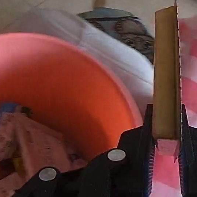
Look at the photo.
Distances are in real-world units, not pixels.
how far between the point at (66, 50) and the point at (99, 45)
Round it.
About 0.08 metres apart.
Give me the range from the camera to the point at (66, 50). Round it.
It's about 0.23 metres away.
Who is nearer to the camera, the flat box at (166, 75) or the point at (1, 162)?
The closer one is the flat box at (166, 75).
Which is more close to camera, the point at (135, 173) or the point at (191, 8)?
The point at (135, 173) sits closer.
Identify whichever of the point at (52, 105) and the point at (100, 114) lies farther from the camera.
The point at (52, 105), by depth.
Please verify whether the lens is less than 0.4 metres from the point at (99, 45). Write 1 for yes and 0 for no.
1
The point at (191, 8) to the flat box at (166, 75), how far? Round it.
1.41 metres or so.
If I drew a straight line from the point at (100, 114) to the point at (52, 105), how long would it be? Round it.
0.08 metres or so.
